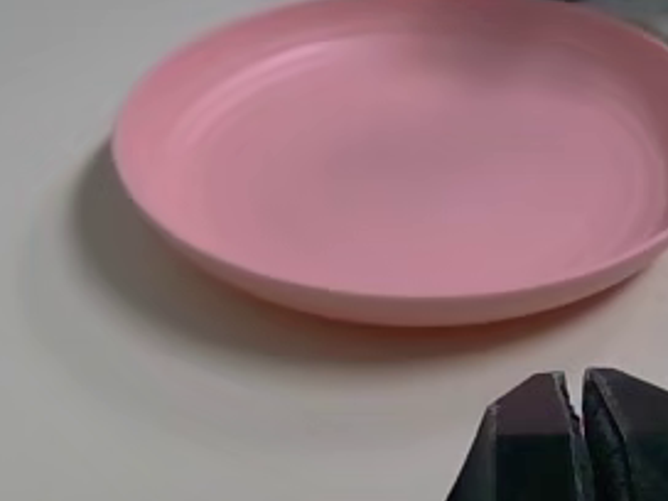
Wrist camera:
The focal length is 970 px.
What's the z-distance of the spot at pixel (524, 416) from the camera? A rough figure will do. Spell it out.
Eight centimetres

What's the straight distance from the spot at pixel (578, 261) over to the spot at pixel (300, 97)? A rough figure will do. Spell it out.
Thirteen centimetres

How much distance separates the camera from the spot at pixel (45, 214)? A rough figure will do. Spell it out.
Thirty-two centimetres

